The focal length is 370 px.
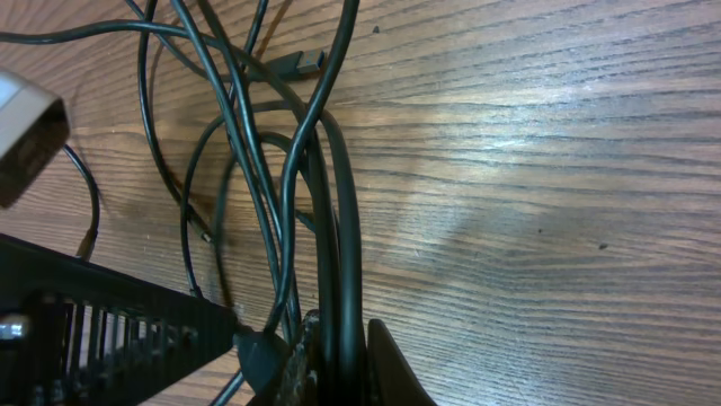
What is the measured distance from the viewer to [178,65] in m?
0.247

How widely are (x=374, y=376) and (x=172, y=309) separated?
0.312 ft

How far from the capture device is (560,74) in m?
0.154

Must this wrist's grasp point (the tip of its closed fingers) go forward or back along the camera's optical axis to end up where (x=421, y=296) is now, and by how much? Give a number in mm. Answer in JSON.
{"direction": "forward", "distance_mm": 92}

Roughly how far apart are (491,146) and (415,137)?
0.037m

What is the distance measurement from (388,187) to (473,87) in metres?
0.063

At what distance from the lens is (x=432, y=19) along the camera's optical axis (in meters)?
0.174

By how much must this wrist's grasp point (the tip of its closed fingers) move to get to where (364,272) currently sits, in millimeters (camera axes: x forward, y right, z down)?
(105, 4, 4)

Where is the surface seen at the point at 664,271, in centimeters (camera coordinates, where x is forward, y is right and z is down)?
(14.4, 12.2, 2.8)

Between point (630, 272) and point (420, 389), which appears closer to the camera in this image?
point (420, 389)

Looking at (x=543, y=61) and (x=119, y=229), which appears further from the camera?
(x=119, y=229)

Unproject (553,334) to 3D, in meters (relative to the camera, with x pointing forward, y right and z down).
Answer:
(0.162, 0.088, 0.060)

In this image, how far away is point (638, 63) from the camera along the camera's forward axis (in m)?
0.142

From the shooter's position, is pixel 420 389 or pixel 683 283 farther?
pixel 683 283

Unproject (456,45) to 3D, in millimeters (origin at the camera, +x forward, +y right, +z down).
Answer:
(170, 47, -73)

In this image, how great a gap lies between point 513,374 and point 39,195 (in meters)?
0.410

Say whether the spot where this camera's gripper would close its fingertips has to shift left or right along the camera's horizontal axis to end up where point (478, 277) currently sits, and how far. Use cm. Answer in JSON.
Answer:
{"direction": "right", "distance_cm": 5.8}

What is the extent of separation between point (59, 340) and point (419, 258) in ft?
0.473

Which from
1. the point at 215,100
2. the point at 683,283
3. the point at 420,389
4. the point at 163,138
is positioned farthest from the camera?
the point at 163,138

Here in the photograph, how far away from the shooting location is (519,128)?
0.162 metres

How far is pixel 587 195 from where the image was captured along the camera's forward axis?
0.153m

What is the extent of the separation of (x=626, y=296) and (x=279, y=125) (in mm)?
190

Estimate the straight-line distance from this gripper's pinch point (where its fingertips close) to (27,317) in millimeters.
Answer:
90

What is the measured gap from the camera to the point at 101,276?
111 millimetres

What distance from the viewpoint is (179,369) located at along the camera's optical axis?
0.434 ft

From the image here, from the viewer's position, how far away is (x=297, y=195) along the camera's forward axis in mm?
215

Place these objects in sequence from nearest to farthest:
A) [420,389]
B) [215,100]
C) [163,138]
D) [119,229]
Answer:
[420,389], [215,100], [163,138], [119,229]
